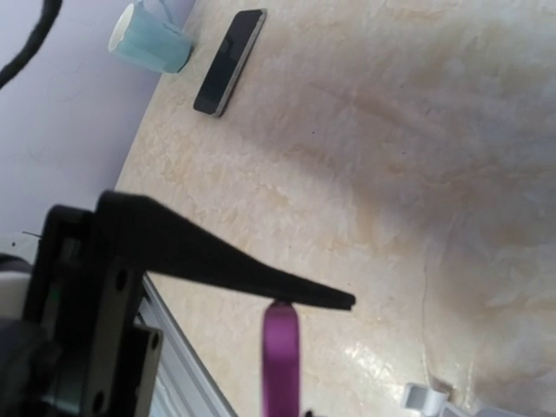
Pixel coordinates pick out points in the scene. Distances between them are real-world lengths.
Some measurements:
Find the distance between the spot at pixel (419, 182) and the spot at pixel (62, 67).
648 millimeters
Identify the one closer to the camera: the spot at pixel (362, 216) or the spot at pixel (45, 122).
the spot at pixel (362, 216)
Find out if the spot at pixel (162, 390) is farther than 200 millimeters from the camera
yes
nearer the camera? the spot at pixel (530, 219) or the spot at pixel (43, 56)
the spot at pixel (530, 219)
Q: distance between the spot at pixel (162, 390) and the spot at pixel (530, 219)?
411 millimeters
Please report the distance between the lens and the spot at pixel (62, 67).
694 millimeters
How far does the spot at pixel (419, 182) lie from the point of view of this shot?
296 millimeters
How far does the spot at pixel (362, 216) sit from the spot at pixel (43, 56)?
624 millimeters
